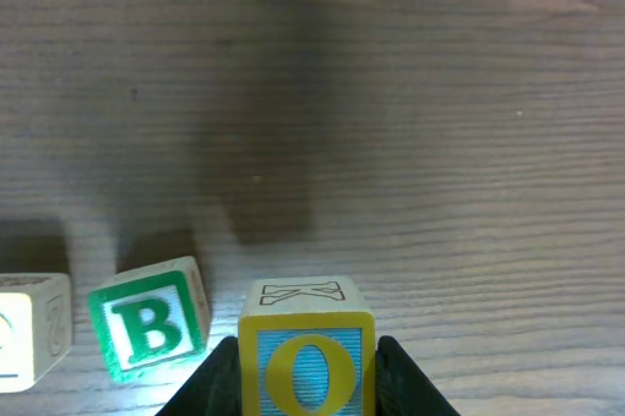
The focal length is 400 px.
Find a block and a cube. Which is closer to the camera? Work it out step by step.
Block: at (306, 317), depth ≈ 8.1 cm
Cube: at (148, 304), depth ≈ 12.0 cm
Comparison: 8.1 < 12.0
Answer: block
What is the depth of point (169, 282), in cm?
12.1
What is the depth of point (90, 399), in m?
0.15
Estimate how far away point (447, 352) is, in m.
0.17
